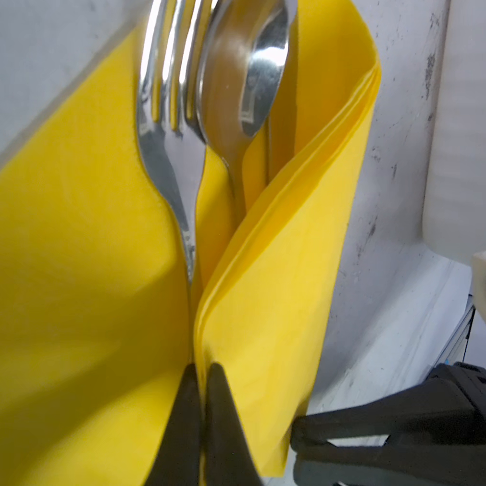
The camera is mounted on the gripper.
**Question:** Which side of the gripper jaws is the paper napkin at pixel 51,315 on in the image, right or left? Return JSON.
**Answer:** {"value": "left"}

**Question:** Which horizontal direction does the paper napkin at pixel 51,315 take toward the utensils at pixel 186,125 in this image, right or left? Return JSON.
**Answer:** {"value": "right"}

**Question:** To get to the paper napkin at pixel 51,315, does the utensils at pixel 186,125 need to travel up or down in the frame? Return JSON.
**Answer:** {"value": "down"}

